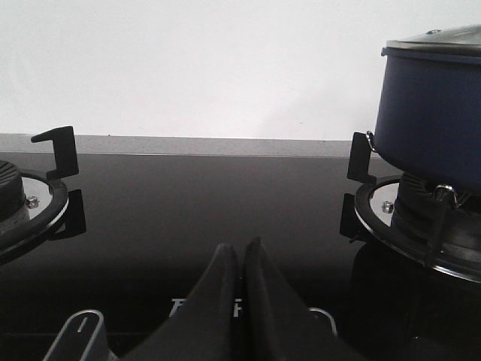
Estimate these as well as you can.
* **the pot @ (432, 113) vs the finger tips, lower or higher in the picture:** higher
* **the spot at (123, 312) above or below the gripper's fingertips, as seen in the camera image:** below
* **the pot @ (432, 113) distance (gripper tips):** 199 mm
